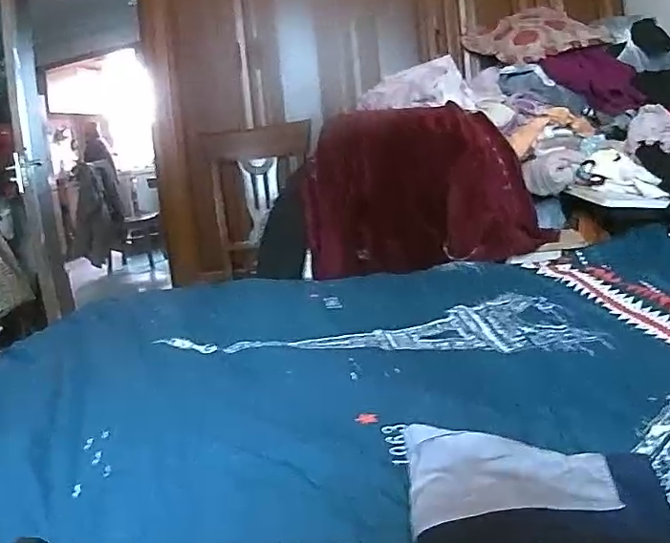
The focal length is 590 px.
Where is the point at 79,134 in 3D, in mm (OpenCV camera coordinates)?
(-2264, -1319, 4869)

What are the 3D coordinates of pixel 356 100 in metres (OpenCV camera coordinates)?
(0.082, -0.657, 2.180)

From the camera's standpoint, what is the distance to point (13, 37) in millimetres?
2203

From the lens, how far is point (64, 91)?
5.033 m

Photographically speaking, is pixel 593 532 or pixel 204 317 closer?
pixel 593 532

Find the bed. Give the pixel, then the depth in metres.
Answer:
(224, 429), 0.702 metres

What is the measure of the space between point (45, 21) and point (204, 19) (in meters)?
3.160

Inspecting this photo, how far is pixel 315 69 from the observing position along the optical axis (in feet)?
7.060

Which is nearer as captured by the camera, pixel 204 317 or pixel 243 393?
pixel 243 393

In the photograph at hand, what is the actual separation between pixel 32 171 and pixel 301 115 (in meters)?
1.116

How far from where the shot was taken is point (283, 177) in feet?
7.134

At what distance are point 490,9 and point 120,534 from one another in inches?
85.40

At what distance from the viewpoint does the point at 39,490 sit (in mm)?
561

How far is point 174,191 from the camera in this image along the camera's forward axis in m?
2.172

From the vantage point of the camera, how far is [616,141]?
66.75 inches

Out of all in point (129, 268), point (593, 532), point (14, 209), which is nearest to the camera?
point (593, 532)

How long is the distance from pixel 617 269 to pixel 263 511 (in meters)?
1.074

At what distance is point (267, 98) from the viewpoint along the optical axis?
2.166 meters
